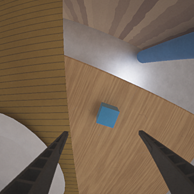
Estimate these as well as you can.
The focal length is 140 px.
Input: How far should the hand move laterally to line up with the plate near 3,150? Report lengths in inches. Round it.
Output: 7in left.
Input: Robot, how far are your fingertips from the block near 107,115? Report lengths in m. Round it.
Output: Approximately 0.05m.
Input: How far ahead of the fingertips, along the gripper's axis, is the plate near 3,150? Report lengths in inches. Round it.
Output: Approximately 3in.
